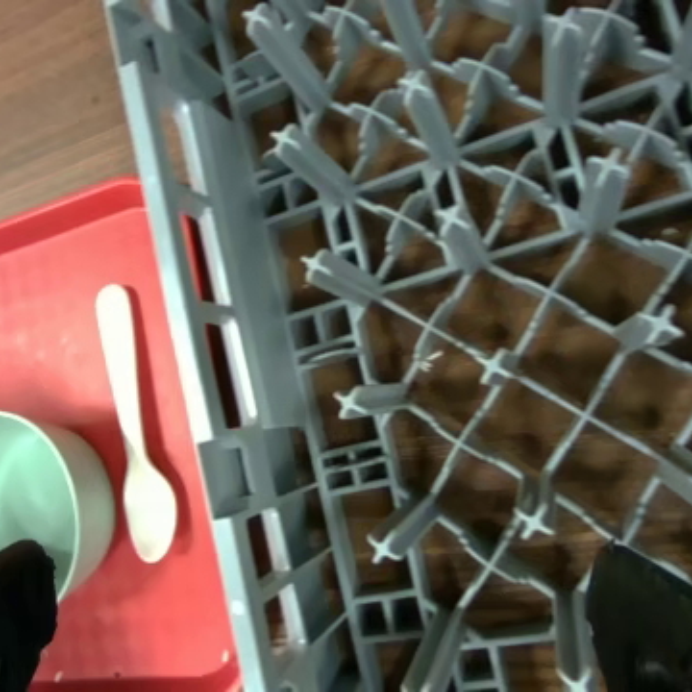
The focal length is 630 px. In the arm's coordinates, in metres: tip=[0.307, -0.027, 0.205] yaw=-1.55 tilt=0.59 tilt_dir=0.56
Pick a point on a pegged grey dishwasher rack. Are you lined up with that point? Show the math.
Pegged grey dishwasher rack: pixel (518, 289)
Where the gripper would land: (460, 452)
Gap right in the image ≈ 0.025 m
Gap up in the image ≈ 0.076 m
Image right, in the arm's axes = (cos(yaw), sin(yaw)) = (cos(-1.55), sin(-1.55)) = (0.021, -1.000)
Image up, in the arm's axes = (-sin(yaw), cos(yaw)) = (1.000, 0.021)
Move = gap right * image right + gap up * image up = 0.025 * (0.021, -1.000) + 0.076 * (1.000, 0.021) = (0.077, -0.023) m
Target = tip + move = (0.307, -0.027) + (0.077, -0.023) = (0.384, -0.050) m
Length of the move = sqrt(0.077^2 + (-0.023)^2) = 0.080 m
Lined up (within 0.02 m)? 0.080 >= 0.02, so no
